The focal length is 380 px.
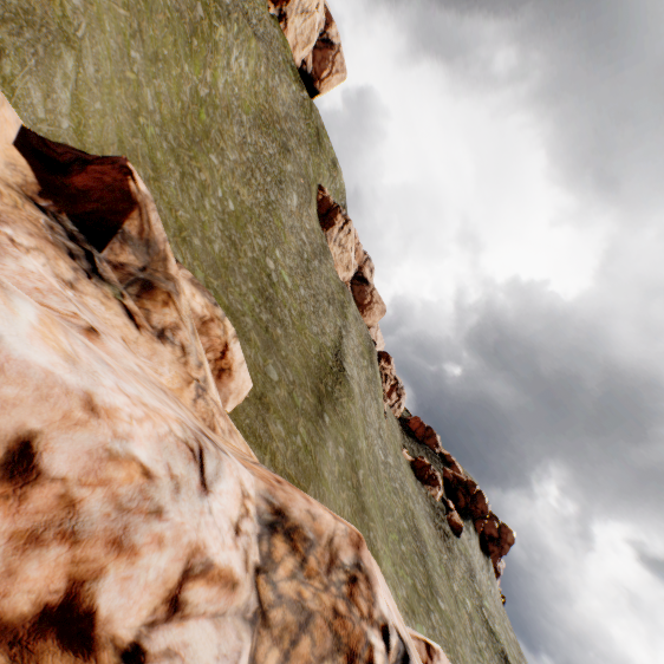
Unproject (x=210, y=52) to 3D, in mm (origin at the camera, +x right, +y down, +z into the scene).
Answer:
(-9449, -21884, 30991)

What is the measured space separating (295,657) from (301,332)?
28909 millimetres

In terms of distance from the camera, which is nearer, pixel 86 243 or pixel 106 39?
pixel 86 243

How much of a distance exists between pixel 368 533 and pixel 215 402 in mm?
19309

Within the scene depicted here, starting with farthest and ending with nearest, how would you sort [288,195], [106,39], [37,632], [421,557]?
[288,195], [421,557], [106,39], [37,632]

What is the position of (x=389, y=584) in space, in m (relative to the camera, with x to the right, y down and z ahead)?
(3.85, 16.88, 24.51)

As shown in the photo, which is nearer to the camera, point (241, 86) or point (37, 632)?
point (37, 632)

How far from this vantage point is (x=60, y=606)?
3.01 metres

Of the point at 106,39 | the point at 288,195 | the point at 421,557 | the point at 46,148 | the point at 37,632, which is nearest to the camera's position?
the point at 37,632

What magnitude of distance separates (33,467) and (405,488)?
158 feet

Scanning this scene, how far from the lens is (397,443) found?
55509mm

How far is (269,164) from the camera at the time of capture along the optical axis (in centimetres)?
4311

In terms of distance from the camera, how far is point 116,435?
3281 mm

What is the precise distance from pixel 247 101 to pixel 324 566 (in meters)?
45.5

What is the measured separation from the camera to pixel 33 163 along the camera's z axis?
11413 millimetres

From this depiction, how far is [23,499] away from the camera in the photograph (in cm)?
274

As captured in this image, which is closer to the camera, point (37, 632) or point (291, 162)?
point (37, 632)

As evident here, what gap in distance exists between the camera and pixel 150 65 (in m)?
22.4

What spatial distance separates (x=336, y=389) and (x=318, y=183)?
47026 mm

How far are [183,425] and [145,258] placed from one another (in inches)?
363

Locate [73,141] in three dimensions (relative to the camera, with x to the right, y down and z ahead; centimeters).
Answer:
(-948, -699, 1464)

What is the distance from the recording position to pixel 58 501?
291cm

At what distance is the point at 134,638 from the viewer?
3.42m
